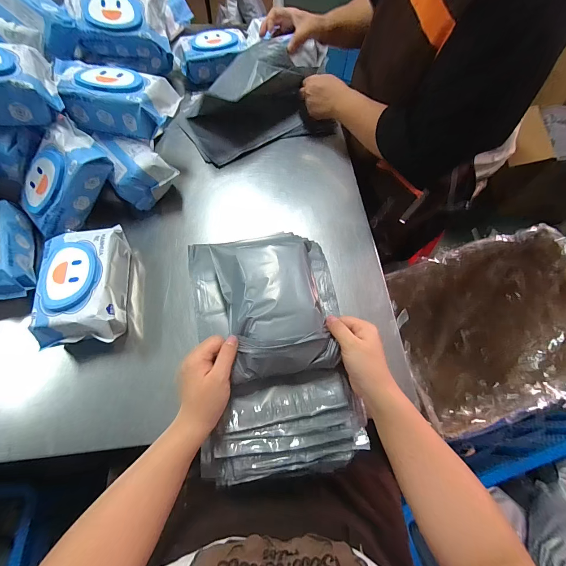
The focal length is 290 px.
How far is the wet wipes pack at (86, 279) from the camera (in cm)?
46.1
